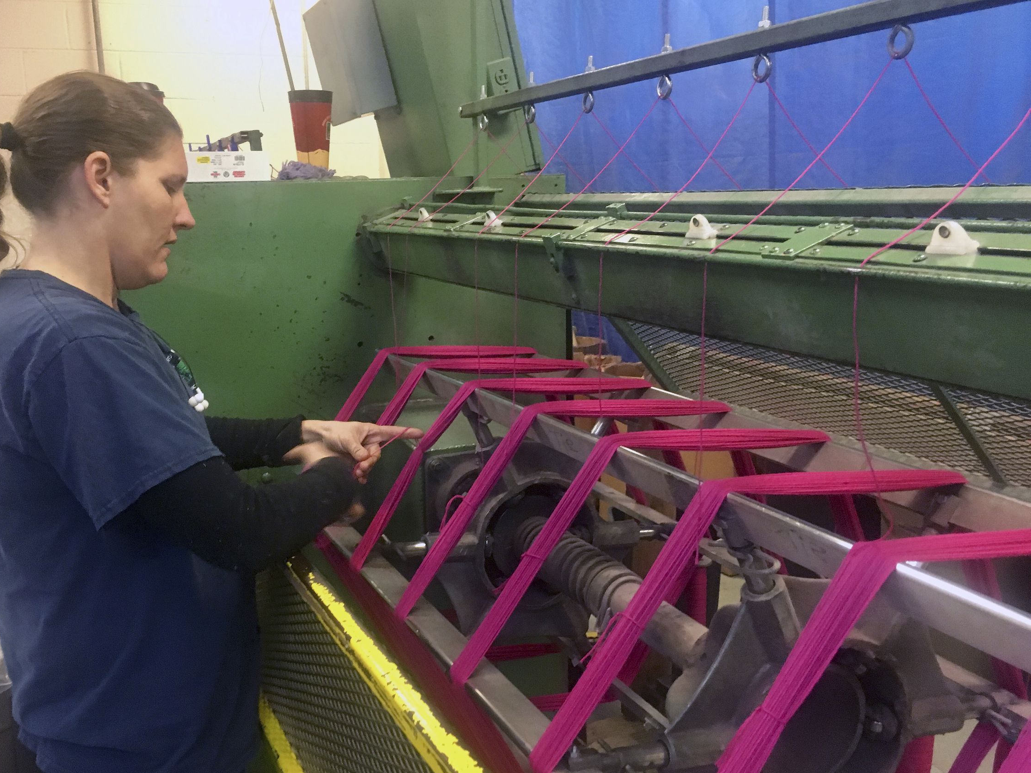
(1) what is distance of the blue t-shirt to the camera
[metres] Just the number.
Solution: 1.4
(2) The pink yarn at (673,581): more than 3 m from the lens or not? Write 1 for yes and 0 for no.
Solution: 0
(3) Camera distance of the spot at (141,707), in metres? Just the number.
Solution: 1.5
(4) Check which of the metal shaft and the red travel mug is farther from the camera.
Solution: red travel mug
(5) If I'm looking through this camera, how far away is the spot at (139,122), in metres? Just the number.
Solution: 1.4
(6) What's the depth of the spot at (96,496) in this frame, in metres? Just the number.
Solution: 1.3
